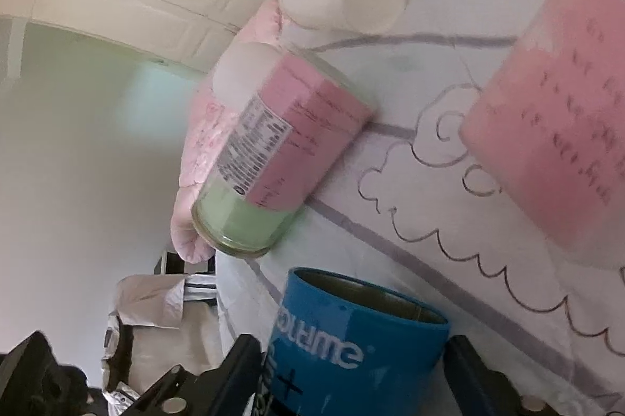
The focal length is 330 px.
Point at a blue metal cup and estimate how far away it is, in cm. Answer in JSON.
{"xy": [355, 351], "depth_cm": 9.3}
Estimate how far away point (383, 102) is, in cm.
18.0
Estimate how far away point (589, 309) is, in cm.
8.7
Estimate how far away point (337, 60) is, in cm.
22.6
